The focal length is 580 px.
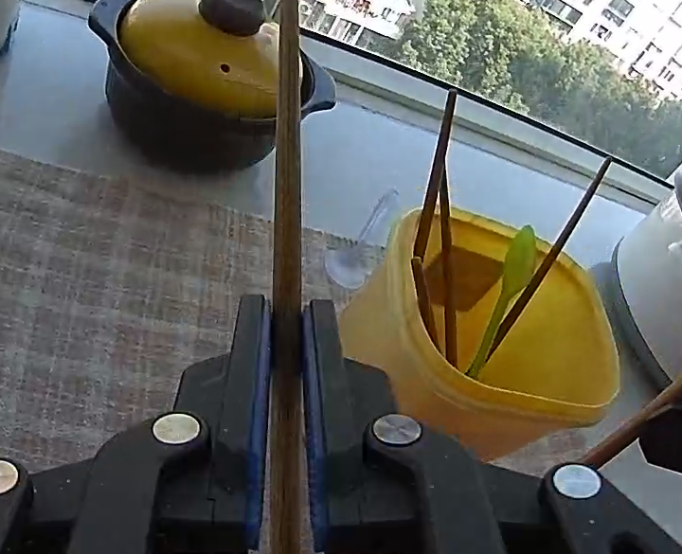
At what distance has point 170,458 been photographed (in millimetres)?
77

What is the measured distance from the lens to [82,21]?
1.547ft

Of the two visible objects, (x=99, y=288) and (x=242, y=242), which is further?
(x=242, y=242)

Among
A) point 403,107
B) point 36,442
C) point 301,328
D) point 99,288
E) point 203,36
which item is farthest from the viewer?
point 403,107

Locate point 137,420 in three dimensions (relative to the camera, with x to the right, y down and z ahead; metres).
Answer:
(-0.109, 0.083, 0.304)

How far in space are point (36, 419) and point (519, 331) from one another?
0.954 feet

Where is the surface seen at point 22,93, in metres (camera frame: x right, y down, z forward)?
(-0.247, -0.135, 0.387)

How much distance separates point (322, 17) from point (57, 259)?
400 mm

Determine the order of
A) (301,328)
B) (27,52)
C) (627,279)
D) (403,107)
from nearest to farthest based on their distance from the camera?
(301,328)
(27,52)
(627,279)
(403,107)

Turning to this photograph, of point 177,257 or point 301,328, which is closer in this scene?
point 301,328

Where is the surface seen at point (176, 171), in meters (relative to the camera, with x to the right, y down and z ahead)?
(-0.123, -0.078, 0.422)

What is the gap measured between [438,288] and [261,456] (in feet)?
0.839

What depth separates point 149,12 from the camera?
0.370 metres

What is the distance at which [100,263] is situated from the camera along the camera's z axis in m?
0.346

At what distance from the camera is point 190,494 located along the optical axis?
0.076 metres

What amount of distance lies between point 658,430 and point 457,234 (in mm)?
195

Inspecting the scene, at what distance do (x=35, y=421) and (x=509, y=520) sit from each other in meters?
0.273

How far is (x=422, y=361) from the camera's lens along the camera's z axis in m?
0.243

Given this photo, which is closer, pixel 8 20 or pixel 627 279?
pixel 8 20

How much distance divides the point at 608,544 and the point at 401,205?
480 millimetres

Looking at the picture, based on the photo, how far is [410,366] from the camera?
0.822 ft

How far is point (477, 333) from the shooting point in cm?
38.2

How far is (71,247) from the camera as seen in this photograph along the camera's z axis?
340 millimetres
